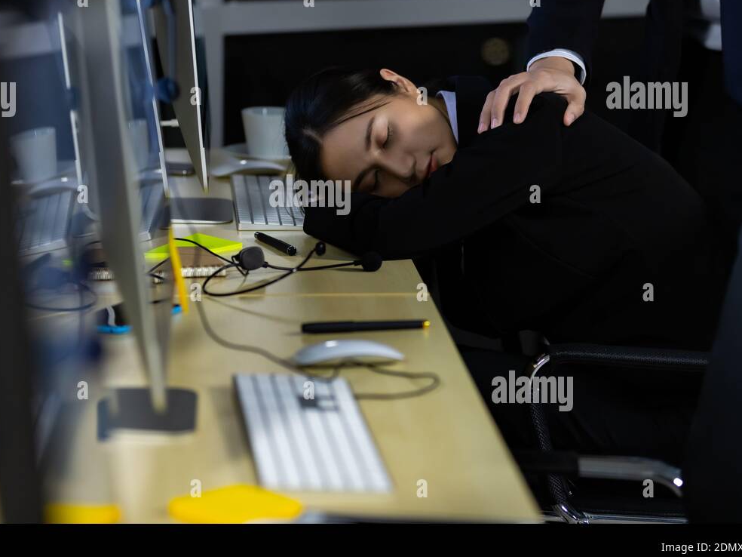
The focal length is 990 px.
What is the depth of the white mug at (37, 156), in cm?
198.2
